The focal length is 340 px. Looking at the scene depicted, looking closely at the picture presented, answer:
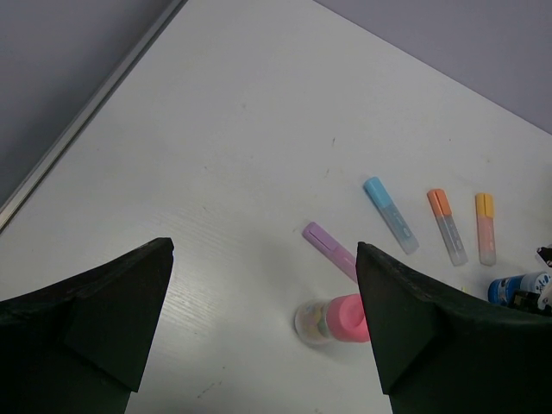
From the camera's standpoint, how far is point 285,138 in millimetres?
487

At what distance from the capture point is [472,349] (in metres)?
0.060

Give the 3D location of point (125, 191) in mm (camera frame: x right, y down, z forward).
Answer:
(-179, -23, 400)

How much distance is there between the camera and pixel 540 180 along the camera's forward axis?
1.986ft

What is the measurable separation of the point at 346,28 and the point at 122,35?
375 millimetres

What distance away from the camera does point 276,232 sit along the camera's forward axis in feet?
1.424

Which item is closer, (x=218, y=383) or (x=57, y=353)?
(x=57, y=353)

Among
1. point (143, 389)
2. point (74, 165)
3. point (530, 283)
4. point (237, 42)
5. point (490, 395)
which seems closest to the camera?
point (490, 395)

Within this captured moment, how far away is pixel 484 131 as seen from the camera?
2.000ft

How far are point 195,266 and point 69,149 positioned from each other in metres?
0.205

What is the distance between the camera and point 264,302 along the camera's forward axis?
40.0 centimetres

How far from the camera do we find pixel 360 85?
0.562 m

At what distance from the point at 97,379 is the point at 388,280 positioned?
87mm

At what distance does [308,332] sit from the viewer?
0.367m

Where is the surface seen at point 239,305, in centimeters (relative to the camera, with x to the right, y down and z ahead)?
(-4.2, 11.0, 39.1)

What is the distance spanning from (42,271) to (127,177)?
0.134 metres

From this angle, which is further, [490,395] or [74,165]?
[74,165]

